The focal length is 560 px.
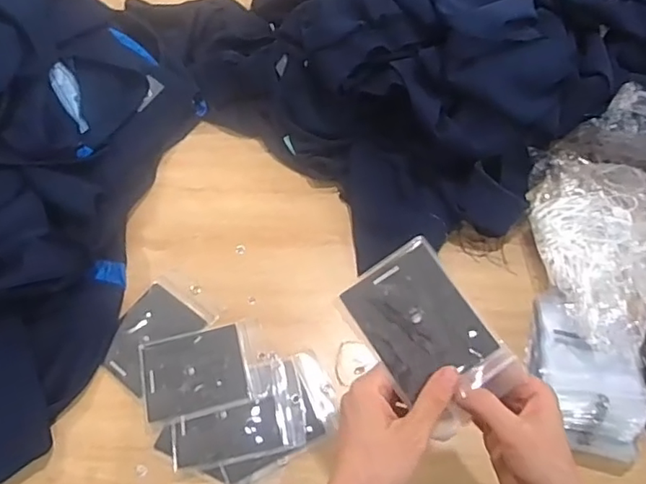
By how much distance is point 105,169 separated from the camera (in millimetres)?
636

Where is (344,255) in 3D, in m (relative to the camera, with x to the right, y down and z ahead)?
(0.025, 0.014, 0.652)

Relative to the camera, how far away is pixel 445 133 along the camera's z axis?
24.07 inches

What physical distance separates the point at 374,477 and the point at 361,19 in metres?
0.498

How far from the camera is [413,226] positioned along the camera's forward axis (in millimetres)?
644

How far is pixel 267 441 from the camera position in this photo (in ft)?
1.805

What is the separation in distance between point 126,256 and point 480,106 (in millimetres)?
441

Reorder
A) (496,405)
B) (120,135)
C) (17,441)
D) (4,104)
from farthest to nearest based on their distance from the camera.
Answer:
(120,135) > (4,104) > (17,441) > (496,405)

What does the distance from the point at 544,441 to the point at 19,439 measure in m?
0.458

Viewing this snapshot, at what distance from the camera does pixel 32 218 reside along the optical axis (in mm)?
582

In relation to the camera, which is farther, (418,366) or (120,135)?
(120,135)

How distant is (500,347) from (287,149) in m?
0.384

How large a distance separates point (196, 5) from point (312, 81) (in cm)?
24.5

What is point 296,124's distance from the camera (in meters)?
0.703

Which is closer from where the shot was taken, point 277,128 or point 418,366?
point 418,366

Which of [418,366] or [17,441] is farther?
[17,441]

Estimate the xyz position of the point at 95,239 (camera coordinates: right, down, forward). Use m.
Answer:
(-0.249, -0.005, 0.610)

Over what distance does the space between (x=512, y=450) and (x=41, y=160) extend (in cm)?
51.8

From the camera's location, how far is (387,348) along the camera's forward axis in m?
0.428

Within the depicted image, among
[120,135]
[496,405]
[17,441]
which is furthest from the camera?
[120,135]

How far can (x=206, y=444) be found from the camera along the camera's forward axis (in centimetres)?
54.9

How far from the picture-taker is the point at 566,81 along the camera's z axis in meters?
0.631

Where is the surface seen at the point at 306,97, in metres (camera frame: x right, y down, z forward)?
(-0.022, -0.186, 0.698)
